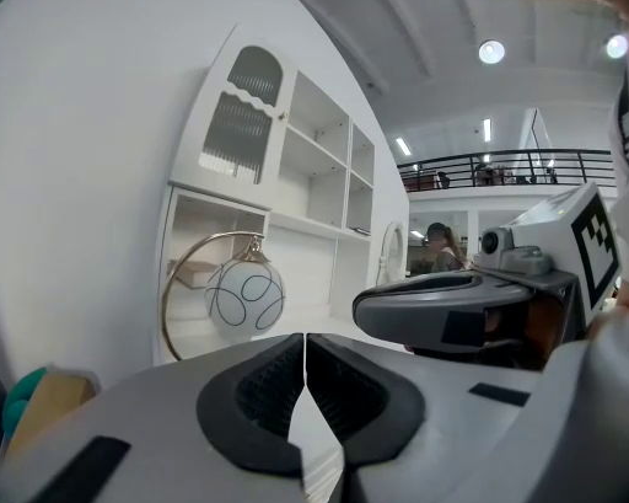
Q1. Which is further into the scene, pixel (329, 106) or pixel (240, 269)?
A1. Pixel (329, 106)

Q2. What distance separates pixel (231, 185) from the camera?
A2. 0.448 metres

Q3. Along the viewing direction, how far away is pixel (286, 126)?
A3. 0.570 metres

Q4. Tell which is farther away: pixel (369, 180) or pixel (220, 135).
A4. Pixel (369, 180)

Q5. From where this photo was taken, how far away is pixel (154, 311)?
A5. 0.338 metres

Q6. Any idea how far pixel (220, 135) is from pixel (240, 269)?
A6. 0.398 metres

